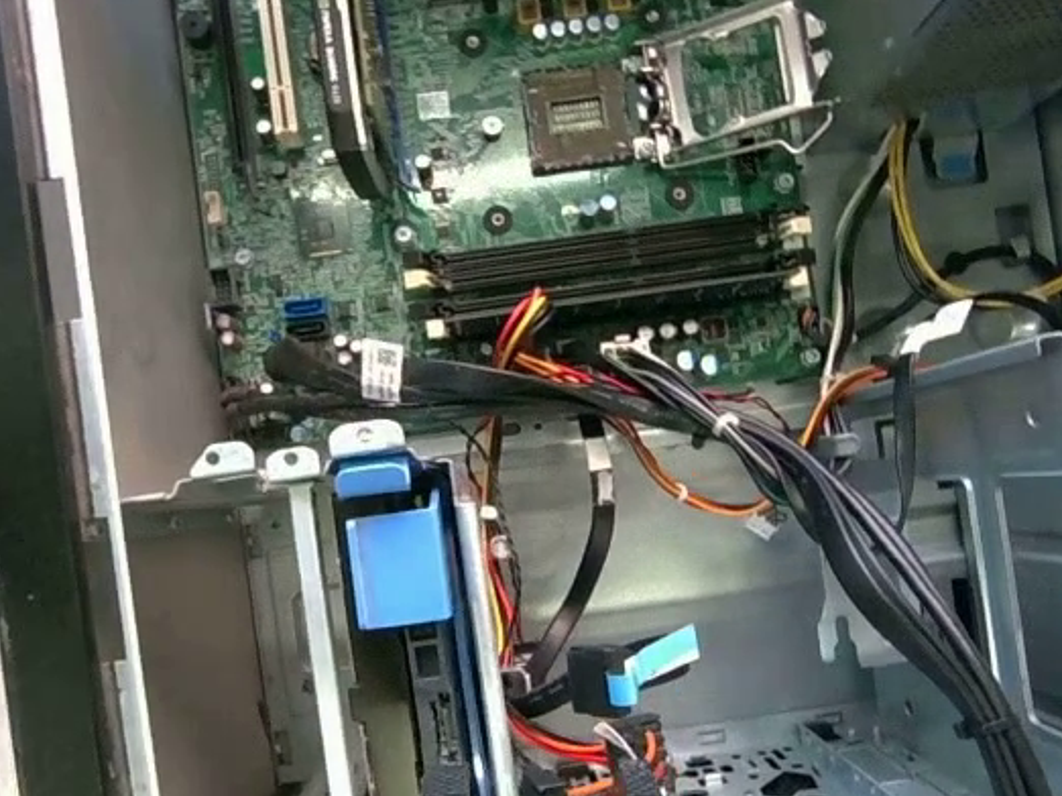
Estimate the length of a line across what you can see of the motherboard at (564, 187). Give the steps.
Actual span ≈ 24.4 cm
Opposite edges: (201, 189), (799, 186)
Apparent span = √((799 − 201)² + (189 − 186)²) = 598 px
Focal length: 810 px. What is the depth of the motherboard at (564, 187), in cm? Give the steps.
Depth = focal length × actual span / apparent span = 810 × 24.4 / 598 = 33.1 cm
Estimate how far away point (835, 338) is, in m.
0.317
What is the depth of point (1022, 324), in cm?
29.7
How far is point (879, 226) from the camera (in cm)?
33.2
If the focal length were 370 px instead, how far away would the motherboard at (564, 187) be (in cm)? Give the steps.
Depth = focal length × actual span / apparent span = 370 × 24.4 / 598 = 15.1 cm
